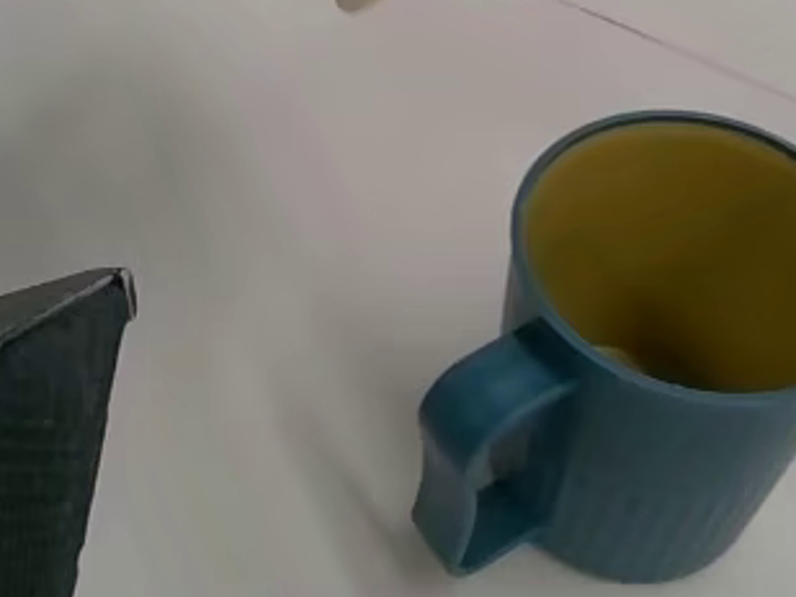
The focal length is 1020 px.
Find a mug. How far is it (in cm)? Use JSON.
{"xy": [601, 464], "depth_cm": 21.2}
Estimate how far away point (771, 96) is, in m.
0.386
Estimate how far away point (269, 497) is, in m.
0.269
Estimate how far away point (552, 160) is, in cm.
22.3
